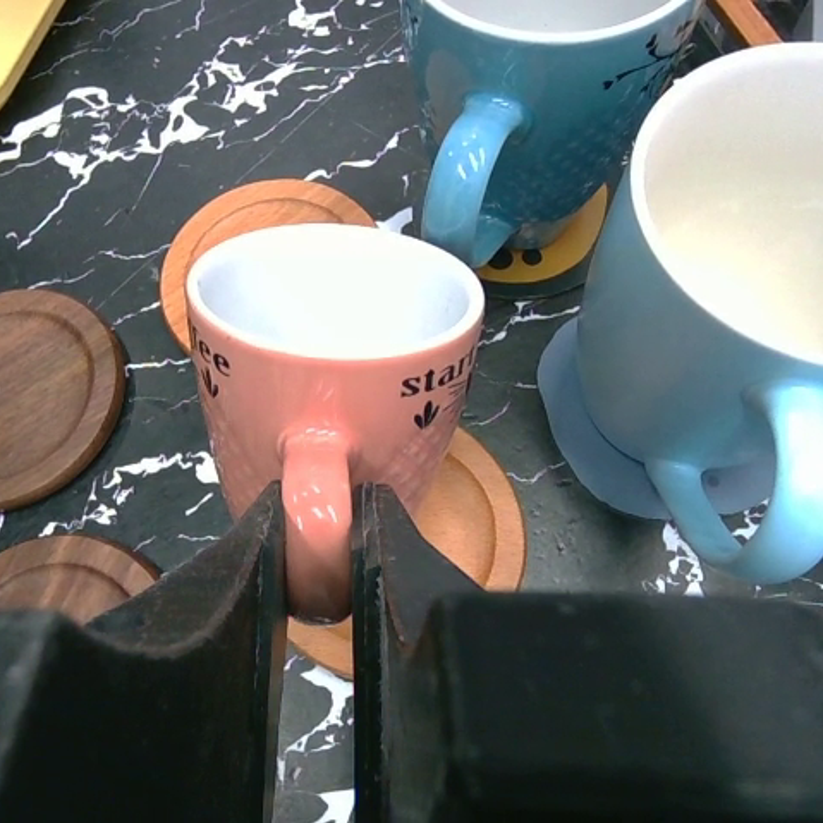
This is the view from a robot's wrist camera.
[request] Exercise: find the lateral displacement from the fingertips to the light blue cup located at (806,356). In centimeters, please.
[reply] right: 9.1 cm
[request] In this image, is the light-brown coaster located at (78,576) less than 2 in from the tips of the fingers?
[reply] no
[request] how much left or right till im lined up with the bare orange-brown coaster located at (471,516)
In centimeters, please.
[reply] right: 4.3 cm
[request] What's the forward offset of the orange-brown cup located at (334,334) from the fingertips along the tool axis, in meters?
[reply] 0.039 m
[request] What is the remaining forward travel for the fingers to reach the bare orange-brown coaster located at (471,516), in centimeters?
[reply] 3.2 cm
